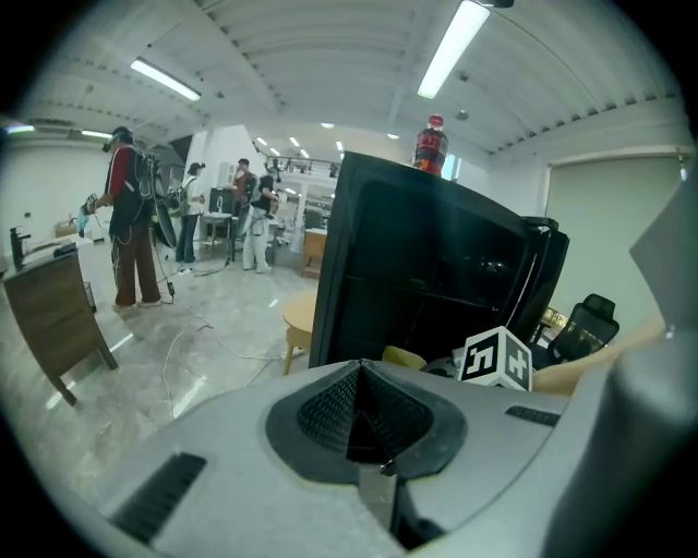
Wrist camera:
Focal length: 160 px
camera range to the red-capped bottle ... 23 centimetres
